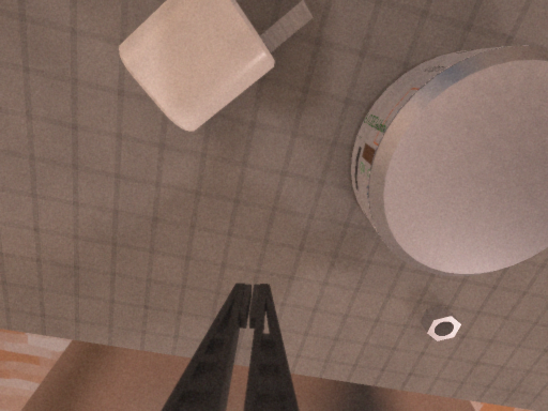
[request] Depth reading at the can at [459, 161]?
[reply] 10.5 cm
[request] How far does the camera sit from the nut at [442, 329]?
[reply] 17.6 cm
[request] Check whether the distance from the camera to point [325, 355] is below 8 cm. (Y/N)
[reply] N
[request] What's the range from the camera to the charger at [202, 55]?
[reply] 10.1 cm
[request] Could you estimate how far point [469, 0] is from the camera?
[reply] 11.6 cm
[request] So how far away from us is point [206, 20] in this picture?
[reply] 9.7 cm
